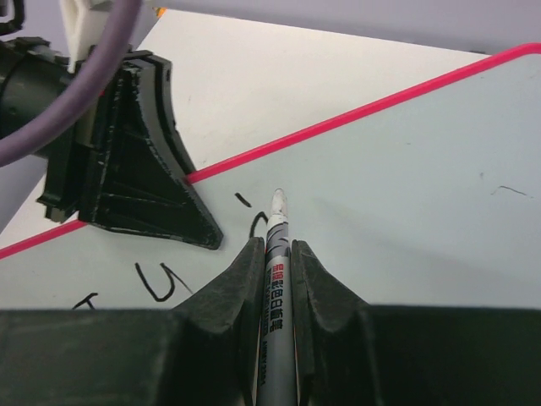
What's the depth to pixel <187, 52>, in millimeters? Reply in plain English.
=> Looking through the camera, pixel <187, 52> is about 681 mm away.
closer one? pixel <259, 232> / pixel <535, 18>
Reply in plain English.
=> Checking pixel <259, 232> against pixel <535, 18>, the one with less depth is pixel <259, 232>.
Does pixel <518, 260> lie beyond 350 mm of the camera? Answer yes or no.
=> no
